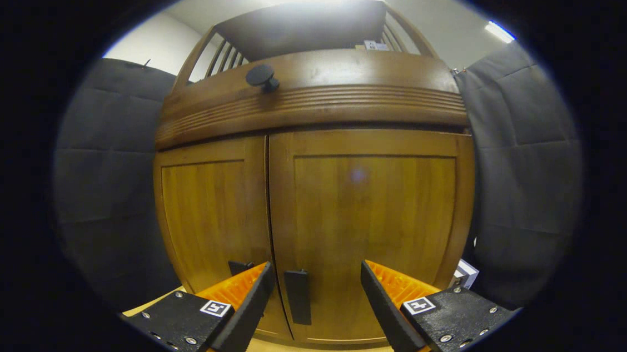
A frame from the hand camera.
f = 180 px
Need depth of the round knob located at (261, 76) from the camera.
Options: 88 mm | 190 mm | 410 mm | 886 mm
190 mm
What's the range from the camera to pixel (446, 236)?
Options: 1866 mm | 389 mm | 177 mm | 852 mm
177 mm
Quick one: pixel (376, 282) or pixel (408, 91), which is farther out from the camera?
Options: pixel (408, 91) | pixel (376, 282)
pixel (408, 91)
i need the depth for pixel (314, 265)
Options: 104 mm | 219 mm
219 mm
